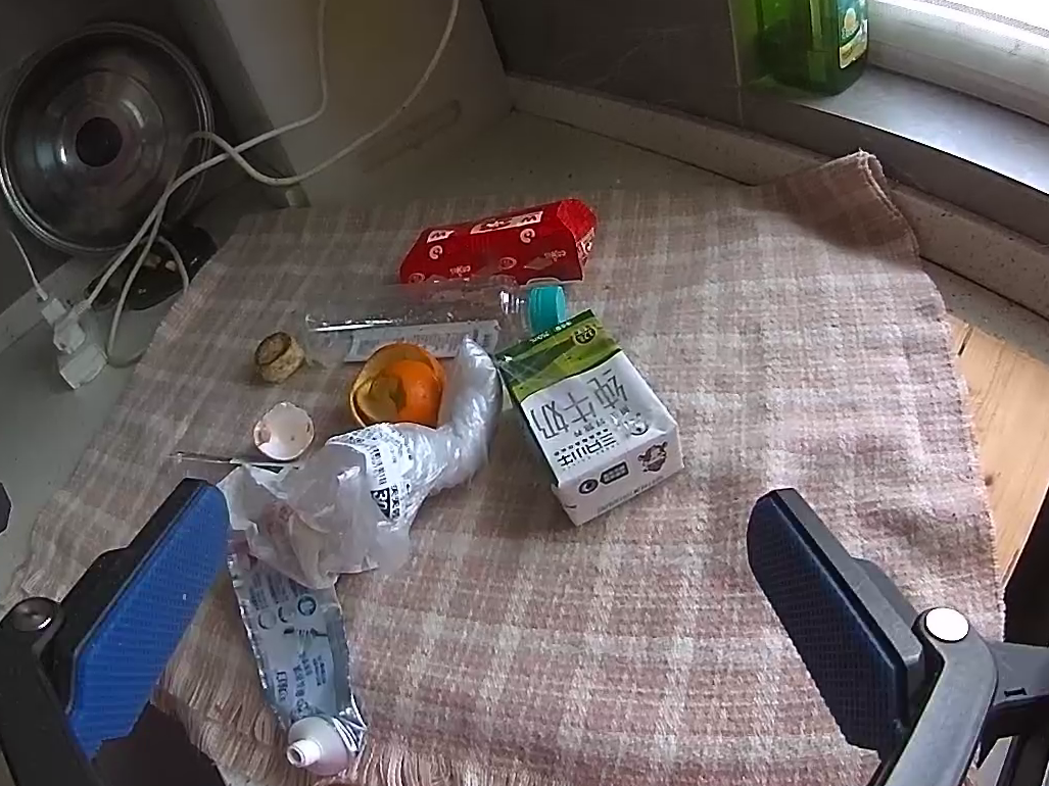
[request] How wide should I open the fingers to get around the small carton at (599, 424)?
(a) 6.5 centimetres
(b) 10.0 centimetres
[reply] a
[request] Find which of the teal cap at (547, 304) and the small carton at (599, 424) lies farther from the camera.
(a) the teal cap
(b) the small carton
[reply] a
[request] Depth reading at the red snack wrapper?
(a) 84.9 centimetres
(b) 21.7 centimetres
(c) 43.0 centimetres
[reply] c
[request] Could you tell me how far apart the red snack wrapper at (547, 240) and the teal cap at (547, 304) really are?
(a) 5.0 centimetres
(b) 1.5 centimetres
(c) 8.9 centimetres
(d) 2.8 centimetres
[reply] a
